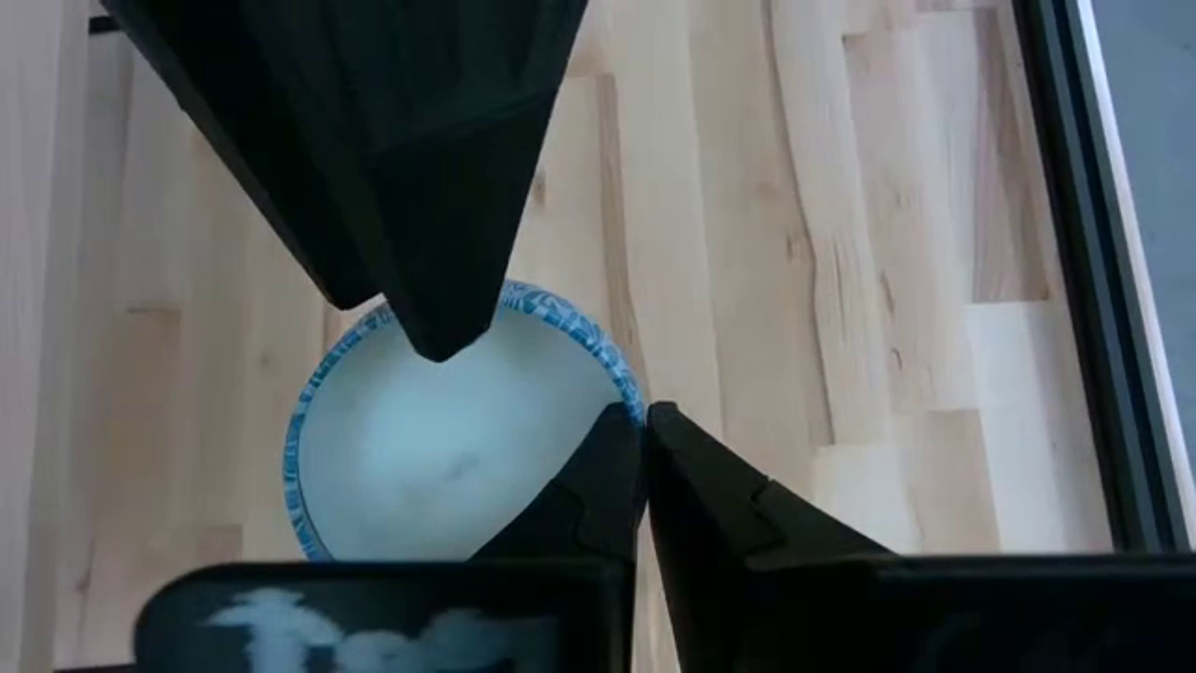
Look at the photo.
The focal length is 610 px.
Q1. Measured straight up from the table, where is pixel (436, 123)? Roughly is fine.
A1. about 11 in

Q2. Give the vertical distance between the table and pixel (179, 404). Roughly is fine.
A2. about 0 in

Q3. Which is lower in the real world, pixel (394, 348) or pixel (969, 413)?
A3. pixel (969, 413)

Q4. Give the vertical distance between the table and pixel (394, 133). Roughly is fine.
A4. about 11 in

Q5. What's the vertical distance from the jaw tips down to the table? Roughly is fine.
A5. about 9 in

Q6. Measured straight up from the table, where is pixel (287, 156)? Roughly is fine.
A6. about 10 in

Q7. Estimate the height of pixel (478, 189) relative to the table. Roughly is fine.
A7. about 10 in

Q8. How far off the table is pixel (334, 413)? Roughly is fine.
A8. about 9 in

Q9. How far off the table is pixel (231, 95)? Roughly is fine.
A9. about 10 in

